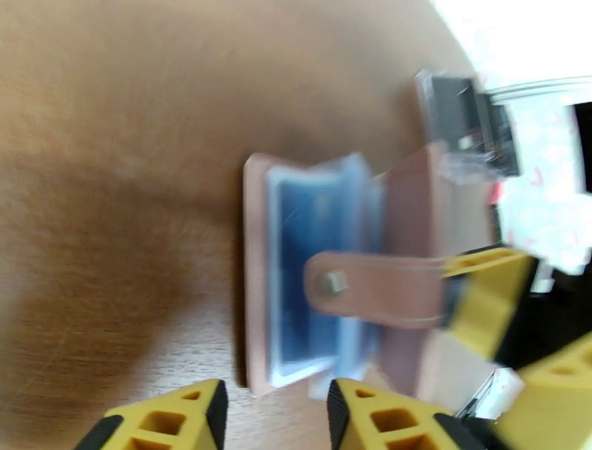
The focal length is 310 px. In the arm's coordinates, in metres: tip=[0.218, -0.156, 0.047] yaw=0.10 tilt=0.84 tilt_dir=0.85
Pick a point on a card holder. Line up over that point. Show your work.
Card holder: pixel (318, 297)
Spot straight below the gripper: (227, 353)
Gap right in the picture ≈ 0.022 m
Gap up in the picture ≈ 0.026 m
Picture right, in the arm's axes = (cos(yaw), sin(yaw)) = (cos(0.10), sin(0.10)) = (0.995, 0.100)
Picture up, in the arm's axes = (-sin(yaw), cos(yaw)) = (-0.100, 0.995)
Move = gap right · picture right + gap up · picture up = 0.022 · (0.995, 0.100) + 0.026 · (-0.100, 0.995) = (0.019, 0.028) m
New position = tip + move = (0.218, -0.156) + (0.019, 0.028) = (0.237, -0.128) m
Length of the move = √(0.019² + 0.028²) = 0.034 m
Lined up before the move (within 0.02 m)? 0.034 ≥ 0.02, so no
